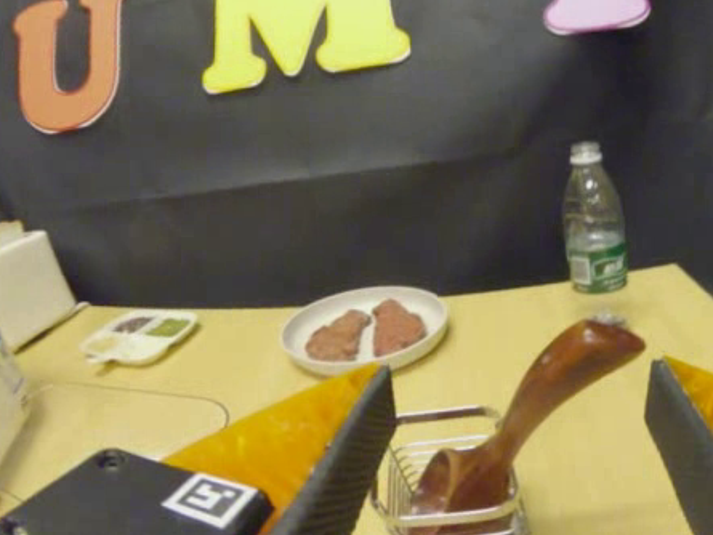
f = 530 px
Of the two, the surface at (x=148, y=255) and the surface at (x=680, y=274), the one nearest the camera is the surface at (x=680, y=274).
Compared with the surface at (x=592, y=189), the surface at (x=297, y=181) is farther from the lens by 34 cm.
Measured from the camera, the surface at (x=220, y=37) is 75 cm away.
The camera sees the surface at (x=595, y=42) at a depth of 63 cm.
